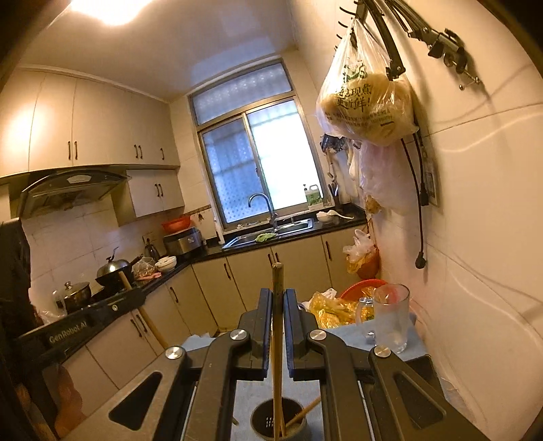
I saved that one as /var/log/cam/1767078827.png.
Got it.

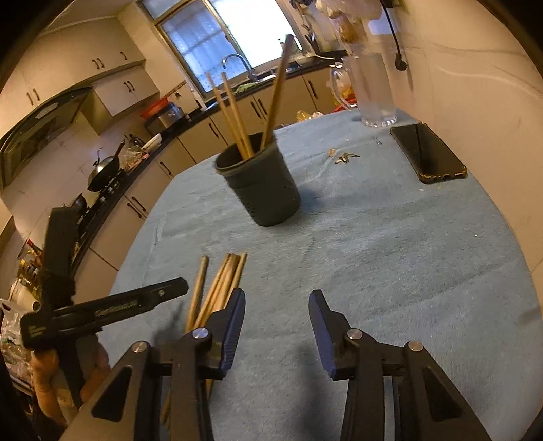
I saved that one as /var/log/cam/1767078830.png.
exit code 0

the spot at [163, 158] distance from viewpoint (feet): 4.2
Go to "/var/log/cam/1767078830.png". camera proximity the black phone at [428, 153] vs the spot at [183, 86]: black phone at [428, 153]
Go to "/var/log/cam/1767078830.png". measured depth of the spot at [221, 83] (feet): 5.3
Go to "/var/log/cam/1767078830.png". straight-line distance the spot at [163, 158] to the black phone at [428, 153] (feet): 5.1
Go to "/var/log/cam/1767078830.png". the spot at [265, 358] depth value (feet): 0.5
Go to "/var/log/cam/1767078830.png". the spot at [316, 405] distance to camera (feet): 0.4
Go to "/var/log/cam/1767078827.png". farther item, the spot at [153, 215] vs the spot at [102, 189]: spot at [153, 215]
